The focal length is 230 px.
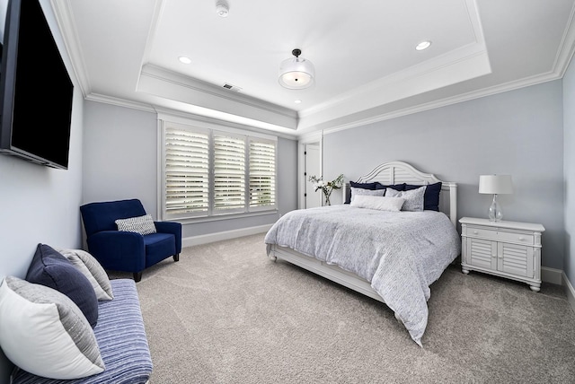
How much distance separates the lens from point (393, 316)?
206cm

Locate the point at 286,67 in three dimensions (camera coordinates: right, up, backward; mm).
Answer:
(-15, 1342, -2475)

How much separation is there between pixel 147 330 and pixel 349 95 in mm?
4316

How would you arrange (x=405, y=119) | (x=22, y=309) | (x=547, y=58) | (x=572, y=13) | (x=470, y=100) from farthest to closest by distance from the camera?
(x=405, y=119), (x=470, y=100), (x=547, y=58), (x=572, y=13), (x=22, y=309)

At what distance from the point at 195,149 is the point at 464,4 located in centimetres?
409

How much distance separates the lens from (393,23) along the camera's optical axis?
2.35 meters

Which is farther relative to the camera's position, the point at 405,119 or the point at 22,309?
the point at 405,119

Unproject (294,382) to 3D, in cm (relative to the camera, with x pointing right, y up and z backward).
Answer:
(4, -115, -139)

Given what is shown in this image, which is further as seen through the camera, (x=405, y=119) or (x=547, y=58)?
(x=405, y=119)

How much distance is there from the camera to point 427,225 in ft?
8.79

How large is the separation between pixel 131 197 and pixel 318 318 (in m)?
3.40

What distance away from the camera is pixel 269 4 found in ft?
6.92

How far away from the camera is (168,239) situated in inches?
126

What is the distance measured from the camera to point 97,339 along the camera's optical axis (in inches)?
44.1

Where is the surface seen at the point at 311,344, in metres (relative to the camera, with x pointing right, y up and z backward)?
(0.18, -1.14, -1.71)

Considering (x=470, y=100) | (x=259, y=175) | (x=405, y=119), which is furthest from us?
(x=259, y=175)

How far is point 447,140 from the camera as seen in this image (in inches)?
140

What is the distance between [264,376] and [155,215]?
339 cm

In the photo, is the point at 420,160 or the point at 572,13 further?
the point at 420,160

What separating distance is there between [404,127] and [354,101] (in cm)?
100

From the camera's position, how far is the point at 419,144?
3887 mm

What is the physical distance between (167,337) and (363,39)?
3.49 metres

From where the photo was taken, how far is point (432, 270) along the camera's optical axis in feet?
7.48
